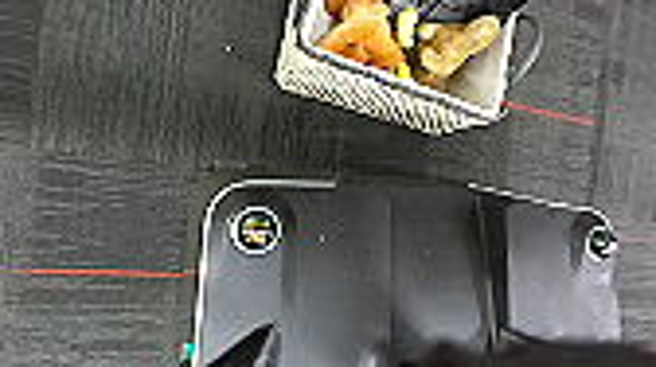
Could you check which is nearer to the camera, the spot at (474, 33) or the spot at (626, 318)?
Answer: Depth-wise, of the spot at (474, 33) and the spot at (626, 318), the nearer is the spot at (474, 33).
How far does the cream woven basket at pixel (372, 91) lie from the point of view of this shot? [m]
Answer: As far as I can tell, the cream woven basket at pixel (372, 91) is 0.603 meters from the camera.
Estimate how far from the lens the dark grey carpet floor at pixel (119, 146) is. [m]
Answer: Measured from the camera, the dark grey carpet floor at pixel (119, 146) is 0.590 meters away.
